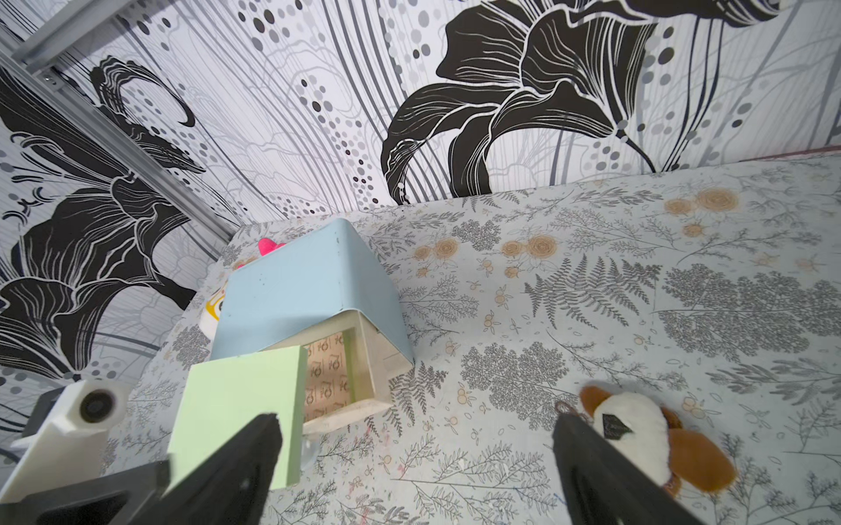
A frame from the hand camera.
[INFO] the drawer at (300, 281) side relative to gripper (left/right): Left
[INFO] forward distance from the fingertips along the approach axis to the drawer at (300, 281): 21.0cm
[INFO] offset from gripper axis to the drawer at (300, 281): Left 12.6cm; down 7.1cm
